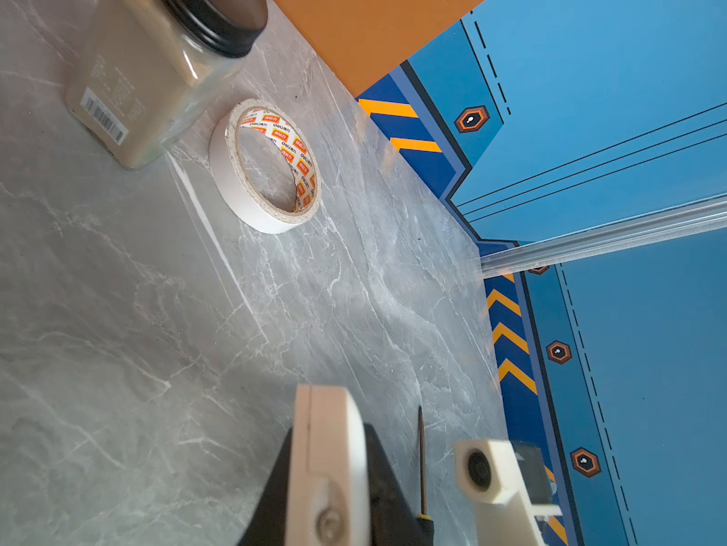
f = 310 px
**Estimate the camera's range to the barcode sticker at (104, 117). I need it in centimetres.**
13.3 centimetres

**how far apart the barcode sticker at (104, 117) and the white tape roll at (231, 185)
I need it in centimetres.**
7.5 centimetres

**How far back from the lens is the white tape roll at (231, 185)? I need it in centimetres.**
19.8 centimetres

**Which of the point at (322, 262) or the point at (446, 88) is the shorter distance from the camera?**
the point at (322, 262)

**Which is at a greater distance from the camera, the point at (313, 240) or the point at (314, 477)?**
the point at (313, 240)

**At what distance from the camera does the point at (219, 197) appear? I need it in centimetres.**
20.4 centimetres

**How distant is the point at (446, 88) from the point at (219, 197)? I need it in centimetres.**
34.6 centimetres

